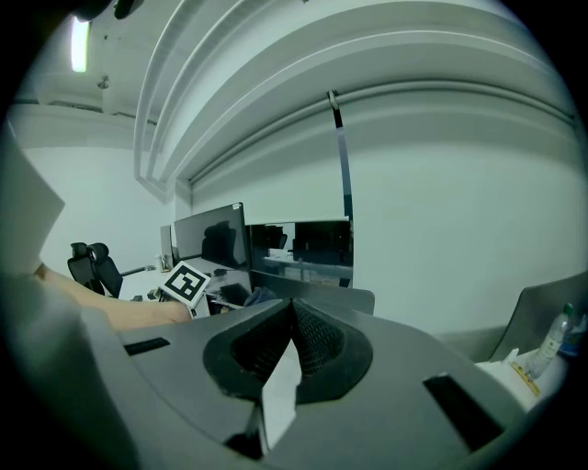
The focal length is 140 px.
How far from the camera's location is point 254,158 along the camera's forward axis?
0.849 meters

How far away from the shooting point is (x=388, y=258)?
483 millimetres

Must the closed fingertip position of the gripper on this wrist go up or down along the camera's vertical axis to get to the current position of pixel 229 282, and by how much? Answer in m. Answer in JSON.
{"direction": "down", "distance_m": 0.080}

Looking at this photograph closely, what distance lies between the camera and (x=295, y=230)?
0.755 m

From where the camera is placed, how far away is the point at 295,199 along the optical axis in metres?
0.696

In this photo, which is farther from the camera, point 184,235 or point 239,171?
point 239,171

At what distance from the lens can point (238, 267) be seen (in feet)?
0.994

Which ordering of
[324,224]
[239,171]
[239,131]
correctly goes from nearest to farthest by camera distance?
[324,224], [239,131], [239,171]

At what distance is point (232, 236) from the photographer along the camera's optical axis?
0.295 meters

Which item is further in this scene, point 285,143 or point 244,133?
point 244,133

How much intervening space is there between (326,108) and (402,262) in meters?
0.788

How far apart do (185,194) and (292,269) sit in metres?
1.638

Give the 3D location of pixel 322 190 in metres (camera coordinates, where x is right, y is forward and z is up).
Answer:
(0.131, 0.616, 0.192)

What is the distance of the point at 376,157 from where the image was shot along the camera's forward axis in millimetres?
472

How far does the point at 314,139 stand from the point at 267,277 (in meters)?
0.655

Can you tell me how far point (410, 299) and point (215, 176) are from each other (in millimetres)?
1605

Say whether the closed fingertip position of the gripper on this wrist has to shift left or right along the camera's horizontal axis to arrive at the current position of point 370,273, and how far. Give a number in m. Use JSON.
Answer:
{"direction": "right", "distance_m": 0.329}

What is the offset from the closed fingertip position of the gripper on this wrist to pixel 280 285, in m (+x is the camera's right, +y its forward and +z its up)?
(-0.031, 0.291, -0.104)

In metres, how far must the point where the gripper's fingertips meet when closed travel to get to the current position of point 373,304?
0.273

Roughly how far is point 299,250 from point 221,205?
2.596ft

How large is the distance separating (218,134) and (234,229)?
89.7 cm

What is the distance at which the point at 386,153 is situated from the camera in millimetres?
448

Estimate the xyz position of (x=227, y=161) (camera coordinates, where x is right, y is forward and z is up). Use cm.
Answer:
(-55.4, 102.9, 59.8)

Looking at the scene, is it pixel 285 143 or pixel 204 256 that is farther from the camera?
pixel 285 143

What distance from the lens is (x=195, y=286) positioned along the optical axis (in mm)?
191

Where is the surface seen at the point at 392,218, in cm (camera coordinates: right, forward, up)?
(37.9, 46.4, 5.5)

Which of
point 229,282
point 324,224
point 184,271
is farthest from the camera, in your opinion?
point 324,224
